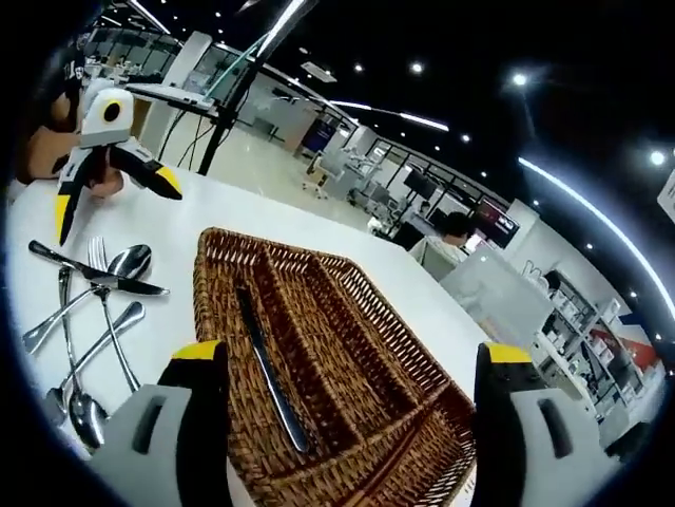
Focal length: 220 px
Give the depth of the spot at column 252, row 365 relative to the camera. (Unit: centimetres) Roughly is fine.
About 17 centimetres from the camera.

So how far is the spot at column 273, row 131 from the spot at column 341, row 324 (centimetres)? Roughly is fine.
Straight line: 578 centimetres.

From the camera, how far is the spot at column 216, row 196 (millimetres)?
Maybe 386 millimetres.

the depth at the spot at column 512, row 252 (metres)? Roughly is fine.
The depth is 3.97 metres.

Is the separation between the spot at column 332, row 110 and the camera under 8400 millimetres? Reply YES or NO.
YES

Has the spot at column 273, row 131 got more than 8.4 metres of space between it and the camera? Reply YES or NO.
NO

